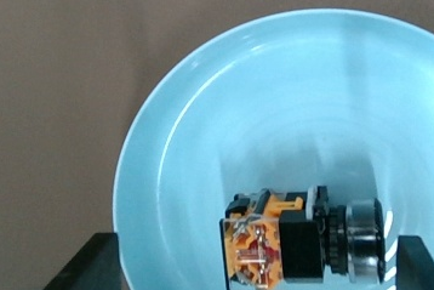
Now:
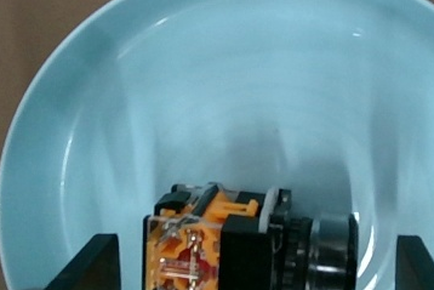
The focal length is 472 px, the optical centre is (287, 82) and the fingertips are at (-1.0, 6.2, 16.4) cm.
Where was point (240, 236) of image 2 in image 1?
[293, 225]
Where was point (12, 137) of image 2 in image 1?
[121, 170]
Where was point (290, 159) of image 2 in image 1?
[325, 161]
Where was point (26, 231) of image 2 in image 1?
[137, 237]
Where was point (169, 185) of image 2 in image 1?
[232, 194]
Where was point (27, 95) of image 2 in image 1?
[132, 135]
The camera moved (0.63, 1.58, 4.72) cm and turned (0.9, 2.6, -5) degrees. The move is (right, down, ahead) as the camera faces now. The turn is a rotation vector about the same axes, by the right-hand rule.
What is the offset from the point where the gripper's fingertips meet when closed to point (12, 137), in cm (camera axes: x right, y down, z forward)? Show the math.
Same point in image 1: (121, 170)
Lens distortion: small
With the camera's turn undone = (121, 170) rotated by (-0.9, -2.6, 5) degrees = (88, 163)
Shift in x = 88 − 12 = 76 px
Pixels from centre = 88 − 287 = -199 px
Depth = (focal length × move right − pixels from centre × move ahead) ÷ shift = (472 × 0.63 − (-199) × 4.72) ÷ 76 = (297.36 − (-939.28)) ÷ 76 = 1236.64 ÷ 76 = 16.3 cm
Right of the camera = (x − centre x) × depth ÷ focal length = (12 − 287) × 16.3 ÷ 472 = -9.5 cm
Down from the camera = (y − centre y) × depth ÷ focal length = (137 − 82) × 16.3 ÷ 472 = 1.9 cm
From the fingertips = (right, down, depth) − fingertips = (-9.5, 1.9, 16.3) − (-1.0, 6.2, 16.4) = (-8.5, -4.3, -0.1) cm
Would closing now pinch that exact spot? no
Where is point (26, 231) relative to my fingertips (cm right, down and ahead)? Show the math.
Same point in image 1: (137, 237)
Lens distortion: small
With the camera's turn undone = (137, 237) rotated by (-0.9, -2.6, 5) degrees = (99, 233)
Shift in x = 99 − 26 = 73 px
Pixels from centre = 99 − 287 = -188 px
Depth = (focal length × move right − pixels from centre × move ahead) ÷ shift = (472 × 0.63 − (-188) × 4.72) ÷ 73 = (297.36 − (-887.36)) ÷ 73 = 1184.72 ÷ 73 = 16.2 cm
Right of the camera = (x − centre x) × depth ÷ focal length = (26 − 287) × 16.2 ÷ 472 = -9.0 cm
Down from the camera = (y − centre y) × depth ÷ focal length = (231 − 82) × 16.2 ÷ 472 = 5.1 cm
From the fingertips = (right, down, depth) − fingertips = (-9.0, 5.1, 16.2) − (-1.0, 6.2, 16.4) = (-8.0, -1.1, -0.2) cm
Would closing now pinch that exact spot? no
